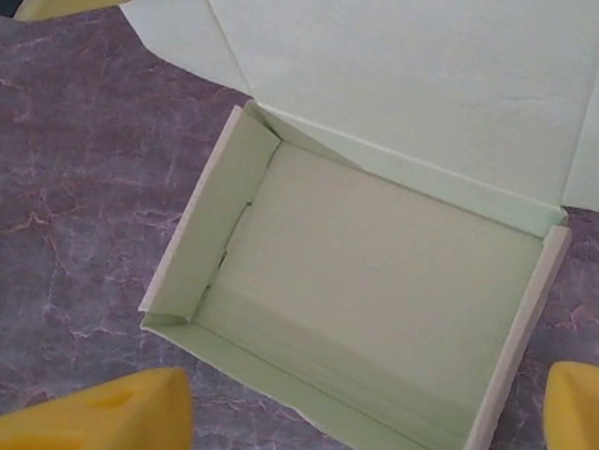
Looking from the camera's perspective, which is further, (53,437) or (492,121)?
(492,121)

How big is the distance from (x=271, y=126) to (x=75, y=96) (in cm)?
14.2

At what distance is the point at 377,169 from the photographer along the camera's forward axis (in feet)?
0.872

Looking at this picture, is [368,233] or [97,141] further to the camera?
[97,141]

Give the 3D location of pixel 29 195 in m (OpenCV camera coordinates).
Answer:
(-0.154, -0.018, 0.352)

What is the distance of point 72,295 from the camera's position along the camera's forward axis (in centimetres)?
32.5

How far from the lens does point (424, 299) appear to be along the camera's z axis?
25.5cm

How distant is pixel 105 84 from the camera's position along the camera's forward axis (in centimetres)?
35.1

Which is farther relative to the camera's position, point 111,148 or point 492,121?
point 111,148

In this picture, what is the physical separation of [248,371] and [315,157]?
0.104m

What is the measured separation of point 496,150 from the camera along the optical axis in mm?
194

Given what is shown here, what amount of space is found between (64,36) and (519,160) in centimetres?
30.1

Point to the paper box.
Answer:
(386, 266)

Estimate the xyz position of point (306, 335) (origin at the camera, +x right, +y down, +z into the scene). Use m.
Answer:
(0.004, 0.050, 0.271)

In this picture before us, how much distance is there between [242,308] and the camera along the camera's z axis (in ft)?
0.939

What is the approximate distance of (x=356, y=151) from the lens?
0.259m

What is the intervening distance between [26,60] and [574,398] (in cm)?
38.8

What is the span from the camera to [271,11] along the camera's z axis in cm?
18.9
